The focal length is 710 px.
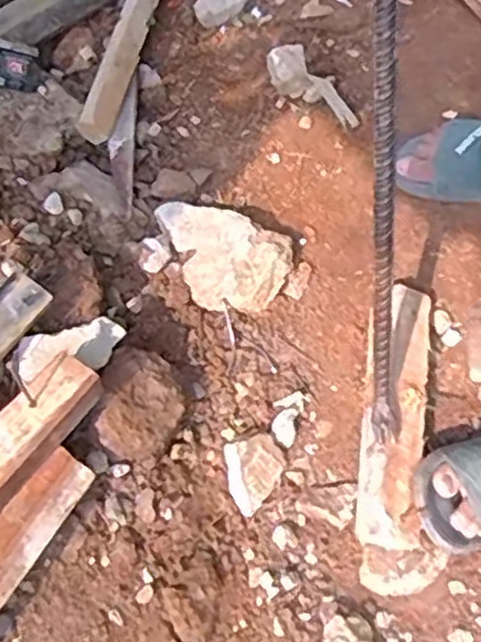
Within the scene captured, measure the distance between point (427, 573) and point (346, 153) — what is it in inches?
22.55

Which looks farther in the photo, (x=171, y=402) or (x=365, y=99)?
(x=365, y=99)

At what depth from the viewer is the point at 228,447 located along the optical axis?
82.7 centimetres

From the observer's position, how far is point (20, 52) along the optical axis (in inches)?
38.87

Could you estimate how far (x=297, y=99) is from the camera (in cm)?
108.5

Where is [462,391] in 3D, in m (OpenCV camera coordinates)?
(0.268, 0.084, 0.914)

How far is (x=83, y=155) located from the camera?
1.00 metres

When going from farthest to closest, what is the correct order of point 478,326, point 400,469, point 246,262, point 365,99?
point 365,99 → point 246,262 → point 400,469 → point 478,326

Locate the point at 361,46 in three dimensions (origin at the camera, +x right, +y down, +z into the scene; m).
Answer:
(0.190, -0.433, 1.117)

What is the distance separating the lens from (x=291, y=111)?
1084 millimetres

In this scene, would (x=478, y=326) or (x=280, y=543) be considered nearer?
(x=478, y=326)

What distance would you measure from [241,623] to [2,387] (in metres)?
0.36

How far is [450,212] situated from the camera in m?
0.97

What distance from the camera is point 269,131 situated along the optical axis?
1.06 meters

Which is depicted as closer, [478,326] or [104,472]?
[478,326]

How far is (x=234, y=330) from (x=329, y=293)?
133 millimetres

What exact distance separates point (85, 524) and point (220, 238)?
39.4 centimetres

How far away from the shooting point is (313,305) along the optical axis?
0.93m

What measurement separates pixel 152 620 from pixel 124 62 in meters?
0.73

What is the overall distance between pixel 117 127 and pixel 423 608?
2.330ft

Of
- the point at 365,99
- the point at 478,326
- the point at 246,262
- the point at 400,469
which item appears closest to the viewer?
the point at 478,326

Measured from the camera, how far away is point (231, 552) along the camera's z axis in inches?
31.89

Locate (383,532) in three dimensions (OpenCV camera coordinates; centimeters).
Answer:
(14.5, 21.6, 77.6)
